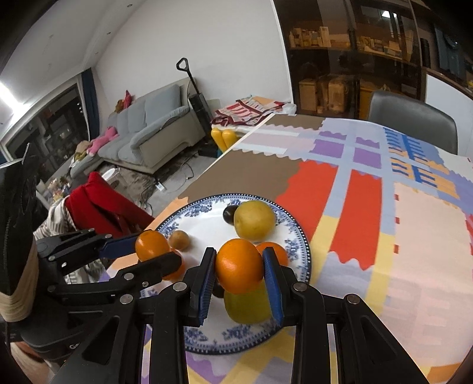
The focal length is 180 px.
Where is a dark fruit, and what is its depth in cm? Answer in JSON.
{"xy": [229, 212], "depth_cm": 23.3}
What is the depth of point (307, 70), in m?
0.885
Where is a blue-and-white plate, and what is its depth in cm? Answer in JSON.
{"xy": [220, 336], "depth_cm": 13.7}
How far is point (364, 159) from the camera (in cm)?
28.4
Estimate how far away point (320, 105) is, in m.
1.014
